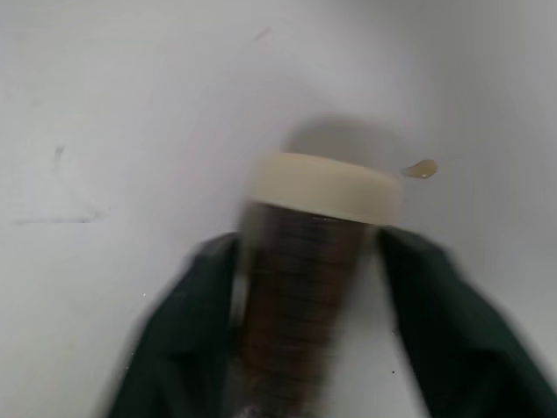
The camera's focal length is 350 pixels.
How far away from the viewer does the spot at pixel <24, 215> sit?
Somewhere near 4.1 in.
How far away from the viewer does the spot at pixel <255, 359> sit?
Somewhere near 3.4 in.
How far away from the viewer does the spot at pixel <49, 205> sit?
Somewhere near 4.1 in.
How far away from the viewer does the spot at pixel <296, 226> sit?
Somewhere near 3.2 in.
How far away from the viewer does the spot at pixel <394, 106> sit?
Somewhere near 4.0 in.
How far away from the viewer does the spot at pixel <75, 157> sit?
Somewhere near 4.1 in.
